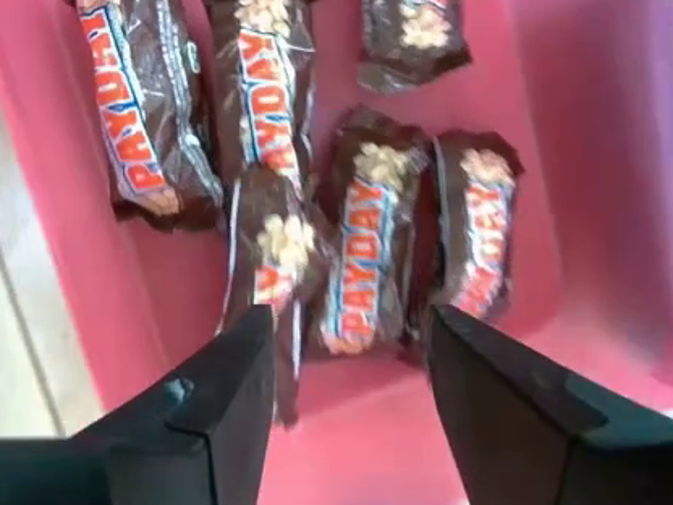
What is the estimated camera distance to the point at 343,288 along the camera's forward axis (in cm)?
18.7

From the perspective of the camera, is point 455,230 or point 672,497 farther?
point 455,230

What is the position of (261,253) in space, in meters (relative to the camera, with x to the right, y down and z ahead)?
(-0.023, 0.000, 0.161)

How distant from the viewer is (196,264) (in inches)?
7.63

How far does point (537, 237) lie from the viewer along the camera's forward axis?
8.95 inches

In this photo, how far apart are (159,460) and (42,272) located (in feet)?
0.543

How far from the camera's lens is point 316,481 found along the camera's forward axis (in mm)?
206

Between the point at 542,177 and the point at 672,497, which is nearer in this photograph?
the point at 672,497

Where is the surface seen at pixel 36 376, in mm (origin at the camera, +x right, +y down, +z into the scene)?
(-108, 44, 184)

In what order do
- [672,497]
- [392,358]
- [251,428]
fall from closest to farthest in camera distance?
[672,497] → [251,428] → [392,358]

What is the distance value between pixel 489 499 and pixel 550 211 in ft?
0.549

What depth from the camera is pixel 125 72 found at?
5.99 inches

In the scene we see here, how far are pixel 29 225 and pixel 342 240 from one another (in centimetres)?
10.9

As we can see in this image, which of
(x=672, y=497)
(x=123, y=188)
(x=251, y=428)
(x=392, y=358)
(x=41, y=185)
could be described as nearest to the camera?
(x=672, y=497)

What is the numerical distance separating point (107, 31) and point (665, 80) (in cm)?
17.0

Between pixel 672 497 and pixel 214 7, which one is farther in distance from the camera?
pixel 214 7

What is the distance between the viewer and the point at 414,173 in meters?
0.188

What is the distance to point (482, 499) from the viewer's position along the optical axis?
85mm

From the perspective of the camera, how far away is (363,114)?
195mm

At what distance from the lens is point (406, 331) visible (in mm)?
197

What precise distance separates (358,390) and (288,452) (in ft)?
0.119

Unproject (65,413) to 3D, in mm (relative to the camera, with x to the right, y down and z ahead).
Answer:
(-99, 59, 188)
